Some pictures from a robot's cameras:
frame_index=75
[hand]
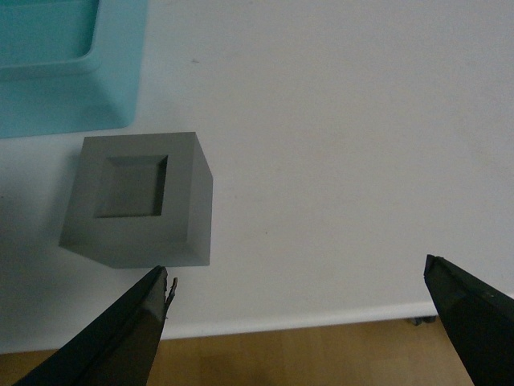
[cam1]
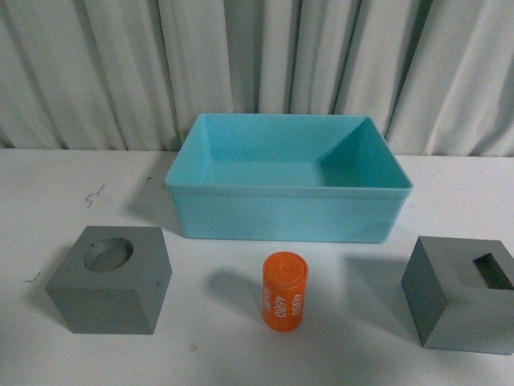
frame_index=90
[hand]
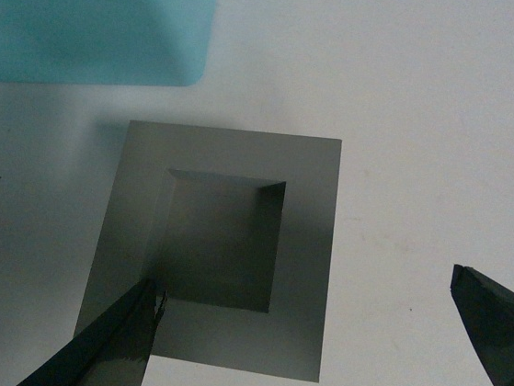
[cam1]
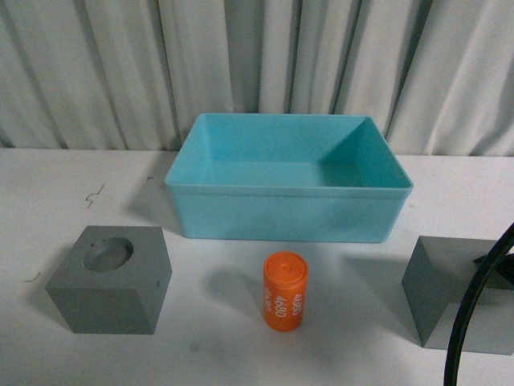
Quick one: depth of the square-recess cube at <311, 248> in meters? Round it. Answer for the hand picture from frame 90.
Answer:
approx. 0.13 meters
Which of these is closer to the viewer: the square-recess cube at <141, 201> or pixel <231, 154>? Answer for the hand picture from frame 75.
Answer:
the square-recess cube at <141, 201>
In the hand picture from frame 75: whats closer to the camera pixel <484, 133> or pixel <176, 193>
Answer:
pixel <176, 193>
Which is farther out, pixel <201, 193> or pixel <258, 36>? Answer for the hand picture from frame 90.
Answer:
pixel <258, 36>
